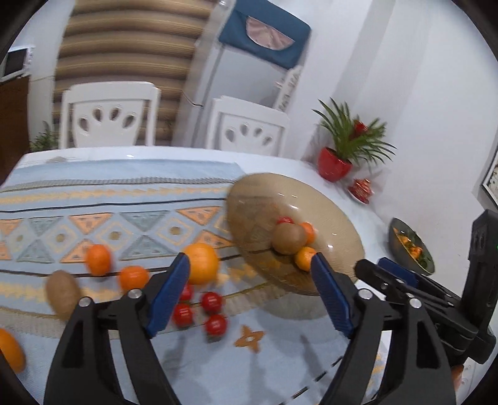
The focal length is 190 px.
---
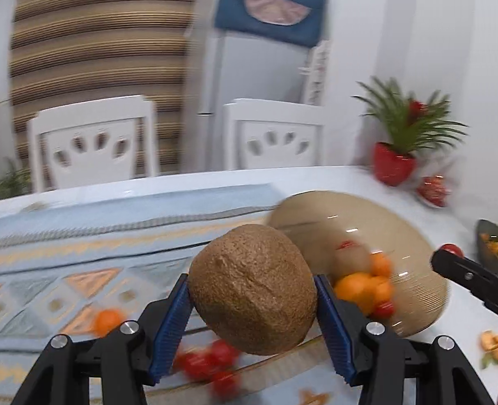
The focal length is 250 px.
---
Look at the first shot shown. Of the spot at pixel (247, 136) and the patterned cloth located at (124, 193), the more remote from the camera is the spot at pixel (247, 136).
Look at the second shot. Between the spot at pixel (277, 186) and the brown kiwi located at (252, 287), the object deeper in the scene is the spot at pixel (277, 186).
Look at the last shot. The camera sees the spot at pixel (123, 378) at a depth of 46 mm.
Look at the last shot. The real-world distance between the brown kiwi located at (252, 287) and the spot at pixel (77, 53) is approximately 1822 mm.
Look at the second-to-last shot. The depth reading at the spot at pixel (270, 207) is 412 mm.
